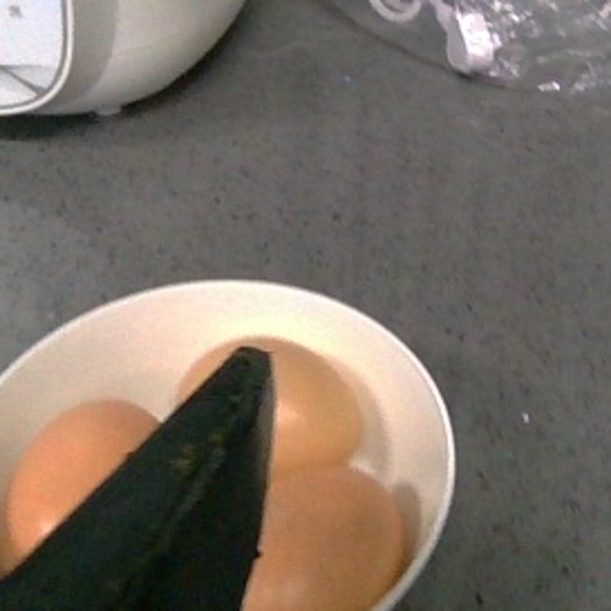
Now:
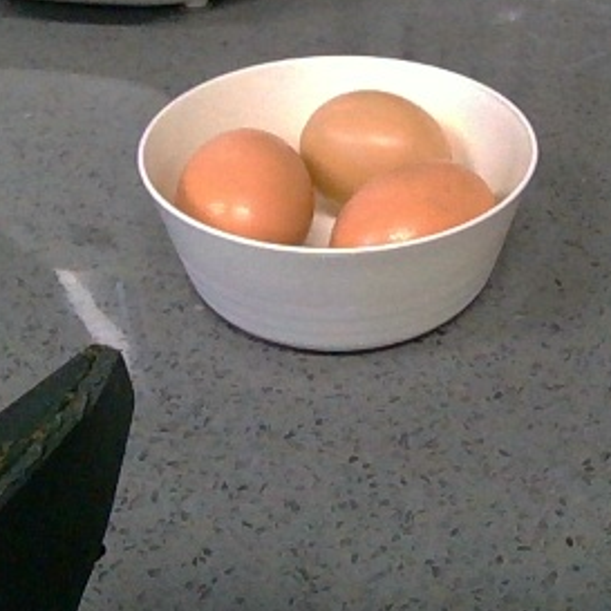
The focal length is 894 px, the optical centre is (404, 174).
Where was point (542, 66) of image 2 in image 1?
[495, 219]
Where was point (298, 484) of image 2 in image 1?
out of view
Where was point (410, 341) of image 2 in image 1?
out of view
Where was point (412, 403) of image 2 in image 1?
out of view
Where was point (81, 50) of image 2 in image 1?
out of view
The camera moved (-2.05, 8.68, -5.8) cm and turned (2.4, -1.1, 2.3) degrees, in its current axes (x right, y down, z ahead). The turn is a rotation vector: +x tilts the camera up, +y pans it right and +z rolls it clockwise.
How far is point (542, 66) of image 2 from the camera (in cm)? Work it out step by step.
Same point in image 1: (495, 219)
Lens distortion: small
With the camera's turn undone = (495, 219) rotated by (-2.4, 1.1, -2.3) degrees = (515, 253)
Parallax in y = 253 − 66 = 187 px
Pixels from centre = 253 − 174 = 79 px
Depth = (focal length × move down − pixels from centre × move ahead) / parallax = (894 × 8.68 − 79 × (-5.8)) / 187 = (7759.92 − (-458.2)) / 187 = 8218.12 / 187 = 43.9 cm
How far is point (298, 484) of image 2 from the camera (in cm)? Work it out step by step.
Same point in image 1: out of view, so can't triangulate
Depth by eye ≈ 21.7 cm
